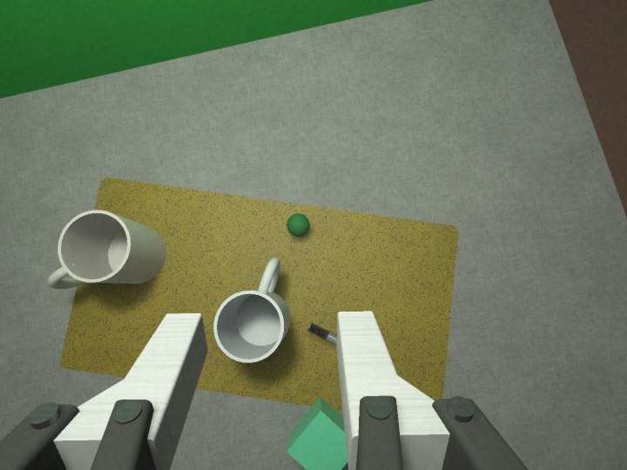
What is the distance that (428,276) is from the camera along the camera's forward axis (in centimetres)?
44.9

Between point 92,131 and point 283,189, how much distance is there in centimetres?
24.8

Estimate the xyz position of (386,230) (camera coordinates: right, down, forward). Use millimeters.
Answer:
(86, -6, 457)

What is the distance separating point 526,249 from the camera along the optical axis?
453mm

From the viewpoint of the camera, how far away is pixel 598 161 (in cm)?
46.7

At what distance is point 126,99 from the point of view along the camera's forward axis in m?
0.483

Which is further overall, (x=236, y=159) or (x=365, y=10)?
(x=365, y=10)

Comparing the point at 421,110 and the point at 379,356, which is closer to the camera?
the point at 379,356

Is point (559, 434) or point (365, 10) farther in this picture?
point (365, 10)

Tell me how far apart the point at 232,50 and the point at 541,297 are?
18.85 inches

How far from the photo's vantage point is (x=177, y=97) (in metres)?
0.483

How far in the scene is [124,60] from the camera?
74.1 cm

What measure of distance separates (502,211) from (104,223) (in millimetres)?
451

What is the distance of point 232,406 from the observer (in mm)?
432

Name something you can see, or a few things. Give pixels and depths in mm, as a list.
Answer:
- ball (298, 224): 432 mm
- mug (253, 319): 440 mm
- bolt (323, 333): 427 mm
- block (320, 439): 378 mm

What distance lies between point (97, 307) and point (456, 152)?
46.3 cm

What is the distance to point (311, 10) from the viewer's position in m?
0.727

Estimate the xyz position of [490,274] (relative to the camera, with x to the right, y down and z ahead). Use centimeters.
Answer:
(20.6, 4.6, 44.9)
